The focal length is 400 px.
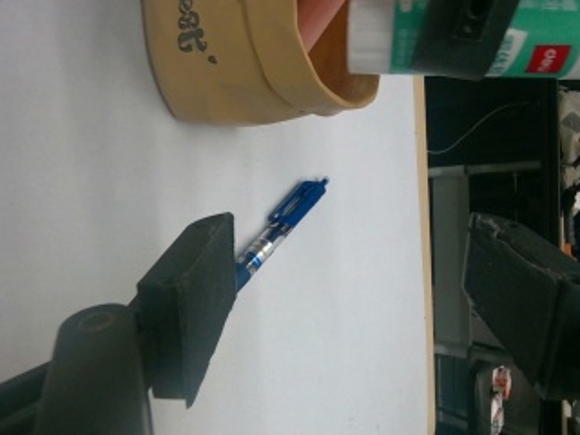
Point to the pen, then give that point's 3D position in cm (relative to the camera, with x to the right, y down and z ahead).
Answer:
(283, 229), at (-0.3, 0.7, 22.2)

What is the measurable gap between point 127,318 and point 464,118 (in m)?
1.729

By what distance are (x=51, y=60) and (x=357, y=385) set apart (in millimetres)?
279

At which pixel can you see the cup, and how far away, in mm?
(223,62), 141 mm

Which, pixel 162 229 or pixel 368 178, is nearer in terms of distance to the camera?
pixel 162 229

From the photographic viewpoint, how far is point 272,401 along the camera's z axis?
0.735 ft

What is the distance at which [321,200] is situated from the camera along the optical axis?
0.268 metres

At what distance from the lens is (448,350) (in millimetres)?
1599

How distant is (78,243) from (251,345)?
0.341ft

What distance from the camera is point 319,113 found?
15.3cm

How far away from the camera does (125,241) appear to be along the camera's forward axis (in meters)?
0.158

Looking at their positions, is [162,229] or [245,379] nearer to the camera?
[162,229]

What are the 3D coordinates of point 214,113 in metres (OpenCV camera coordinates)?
(-0.030, -0.043, 0.163)

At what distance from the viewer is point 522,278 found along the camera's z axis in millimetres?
68

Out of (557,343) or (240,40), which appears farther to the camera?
(240,40)

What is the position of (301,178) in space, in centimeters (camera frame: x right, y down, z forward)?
(0.8, -2.5, 25.0)

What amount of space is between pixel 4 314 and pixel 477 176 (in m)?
1.649

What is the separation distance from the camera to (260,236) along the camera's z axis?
0.214 m

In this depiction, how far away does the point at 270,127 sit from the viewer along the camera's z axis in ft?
0.749
